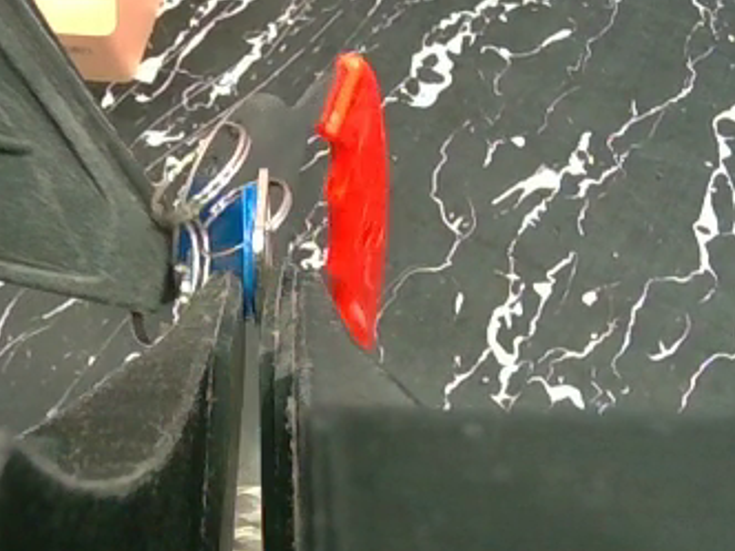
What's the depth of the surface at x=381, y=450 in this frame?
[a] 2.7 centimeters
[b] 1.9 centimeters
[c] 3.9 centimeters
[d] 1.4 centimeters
[c] 3.9 centimeters
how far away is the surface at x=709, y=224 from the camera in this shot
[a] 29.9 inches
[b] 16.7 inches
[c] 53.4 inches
[b] 16.7 inches
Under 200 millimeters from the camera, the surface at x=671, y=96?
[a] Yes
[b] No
[b] No
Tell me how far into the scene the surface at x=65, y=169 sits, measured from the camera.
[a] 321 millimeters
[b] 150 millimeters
[b] 150 millimeters
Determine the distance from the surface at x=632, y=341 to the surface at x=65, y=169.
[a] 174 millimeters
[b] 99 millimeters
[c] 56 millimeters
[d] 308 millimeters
[d] 308 millimeters
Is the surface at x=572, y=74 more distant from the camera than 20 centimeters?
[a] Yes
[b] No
[a] Yes
